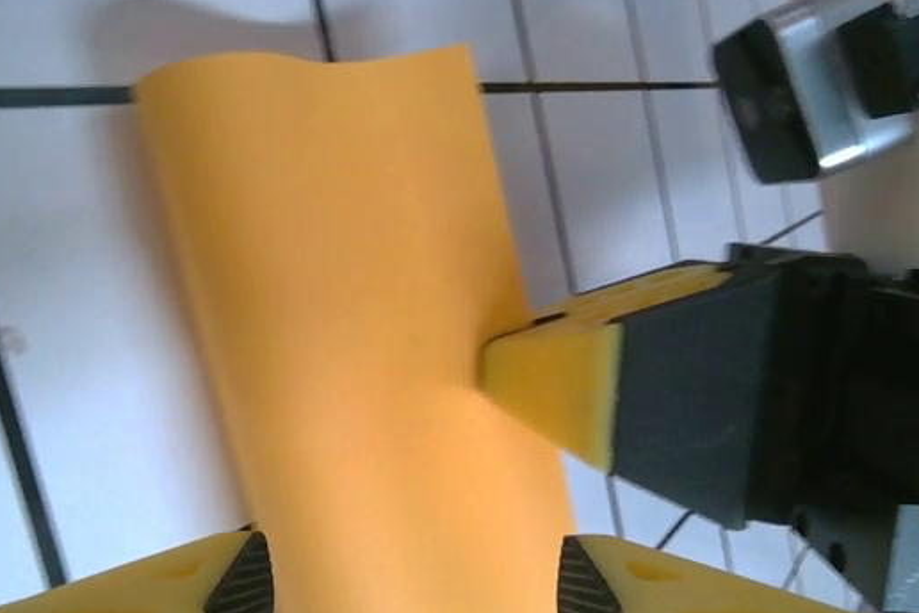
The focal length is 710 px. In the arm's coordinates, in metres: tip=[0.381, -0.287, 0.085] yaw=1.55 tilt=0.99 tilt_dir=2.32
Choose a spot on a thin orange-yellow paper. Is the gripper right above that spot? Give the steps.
Thin orange-yellow paper: pixel (330, 189)
Where the gripper would land: (144, 514)
Error right in the picture ≈ 0.029 m
Error up in the picture ≈ 0.072 m
Picture right, in the arm's axes = (cos(yaw), sin(yaw)) = (cos(1.55), sin(1.55)) = (0.021, 1.000)
Picture up, in the arm's axes = (-sin(yaw), cos(yaw)) = (-1.000, 0.021)
Move = error right * picture right + error up * picture up = 0.029 * (0.021, 1.000) + 0.072 * (-1.000, 0.021) = (-0.071, 0.031) m
New position = tip + move = (0.381, -0.287) + (-0.071, 0.031) = (0.310, -0.256) m
Distance to move = sqrt((-0.071)^2 + 0.031^2) = 0.077 m
Lined up (within 0.02 m)? 0.077 >= 0.02, so no
